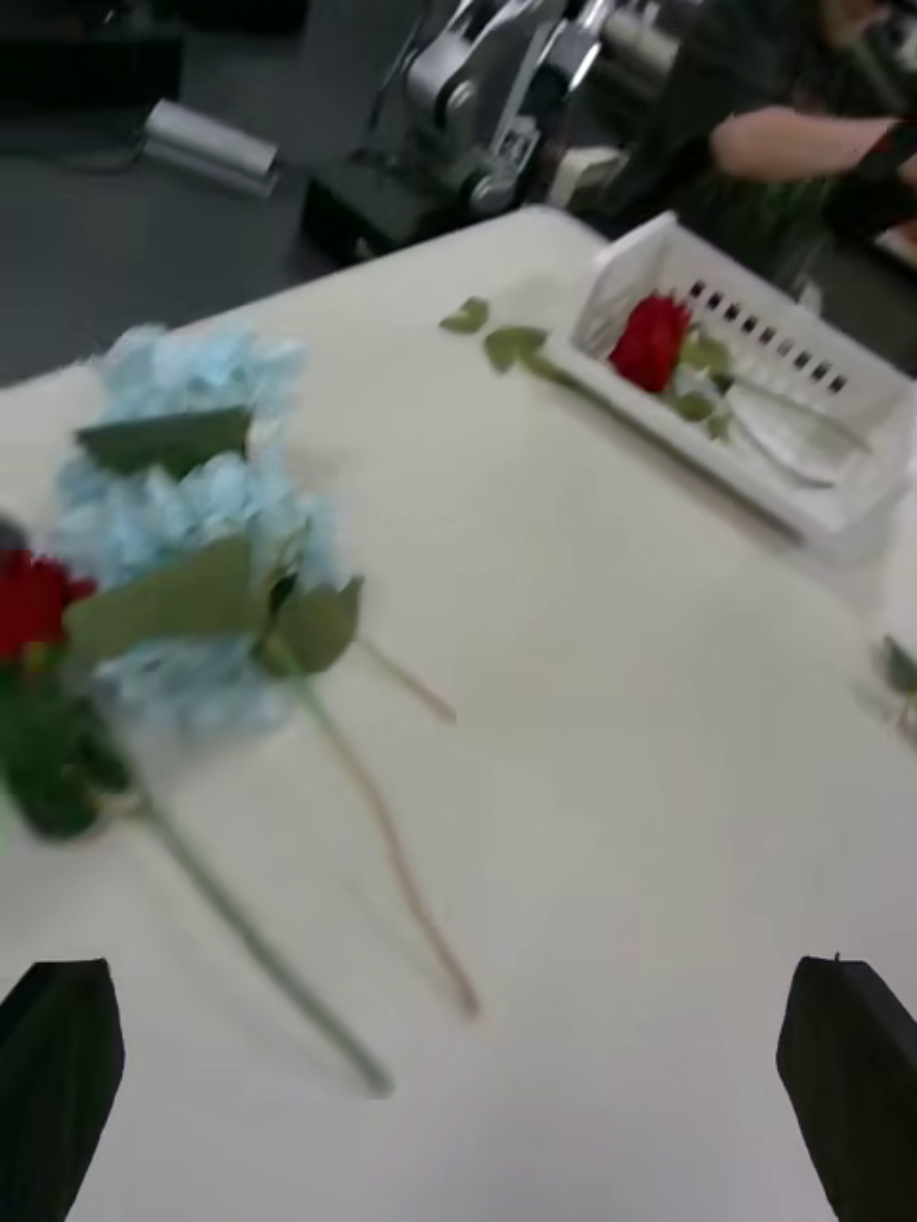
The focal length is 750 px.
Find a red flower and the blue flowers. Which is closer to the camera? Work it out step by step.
Red flower: pixel (648, 338), depth ≈ 75.3 cm
Blue flowers: pixel (190, 516), depth ≈ 36.9 cm
Depths: 36.9 < 75.3
Closer to the camera: blue flowers
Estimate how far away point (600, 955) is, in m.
0.405
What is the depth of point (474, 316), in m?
0.792
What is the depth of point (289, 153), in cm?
261.0
